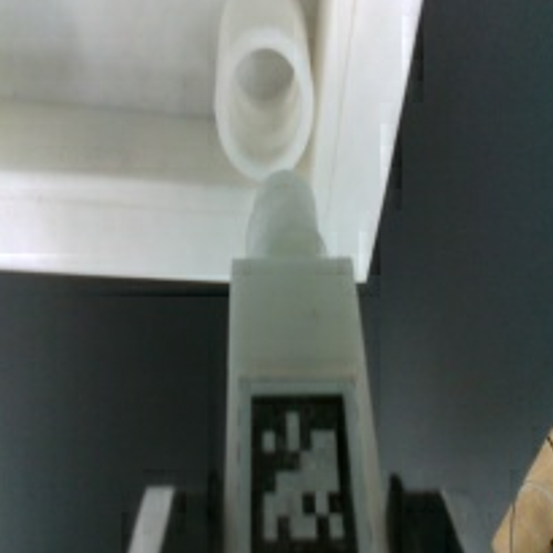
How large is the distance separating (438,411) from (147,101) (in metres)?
0.201

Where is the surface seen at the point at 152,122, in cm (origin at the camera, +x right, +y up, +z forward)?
(-4.8, 3.4, 16.6)

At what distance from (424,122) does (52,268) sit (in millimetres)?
154

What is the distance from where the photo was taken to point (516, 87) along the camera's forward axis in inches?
6.94

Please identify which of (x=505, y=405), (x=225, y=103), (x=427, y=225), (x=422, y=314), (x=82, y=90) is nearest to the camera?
(x=225, y=103)

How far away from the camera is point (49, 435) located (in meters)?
0.255

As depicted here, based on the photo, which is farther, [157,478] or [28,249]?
[157,478]

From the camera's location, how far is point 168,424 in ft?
0.843

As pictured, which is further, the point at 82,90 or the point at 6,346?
the point at 6,346

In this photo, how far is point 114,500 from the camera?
0.945ft

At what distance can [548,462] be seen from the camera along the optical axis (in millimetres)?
1595

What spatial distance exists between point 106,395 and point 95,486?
0.058m

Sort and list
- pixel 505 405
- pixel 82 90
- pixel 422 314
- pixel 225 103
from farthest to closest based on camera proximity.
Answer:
pixel 505 405 > pixel 422 314 > pixel 82 90 > pixel 225 103

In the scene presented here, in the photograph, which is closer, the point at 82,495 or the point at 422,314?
the point at 422,314

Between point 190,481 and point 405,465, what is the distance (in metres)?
0.145

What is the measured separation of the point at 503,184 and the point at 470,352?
6.8 cm

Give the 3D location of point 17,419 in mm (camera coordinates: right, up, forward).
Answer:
(-149, -46, 247)

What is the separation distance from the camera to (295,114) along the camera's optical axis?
0.149 meters

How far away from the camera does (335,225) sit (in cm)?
16.4

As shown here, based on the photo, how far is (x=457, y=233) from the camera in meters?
0.207

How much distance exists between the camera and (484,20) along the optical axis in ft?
0.538

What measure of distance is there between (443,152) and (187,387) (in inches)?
5.98

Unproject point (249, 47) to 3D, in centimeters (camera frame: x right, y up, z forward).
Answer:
(-0.8, 4.1, 13.4)
